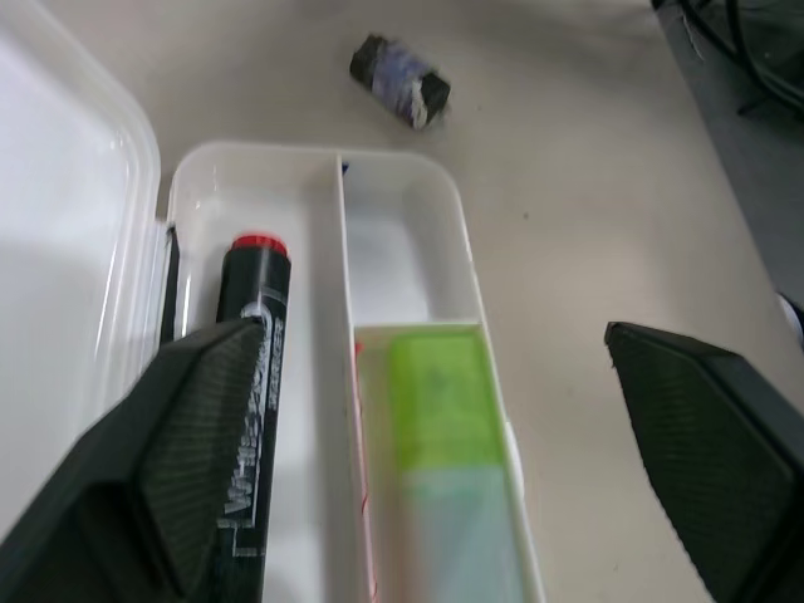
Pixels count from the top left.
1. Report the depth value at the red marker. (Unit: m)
Maybe 0.136 meters.
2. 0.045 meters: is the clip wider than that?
No.
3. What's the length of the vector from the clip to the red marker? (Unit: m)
Close to 0.100 meters.
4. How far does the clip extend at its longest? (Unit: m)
Roughly 0.042 meters.
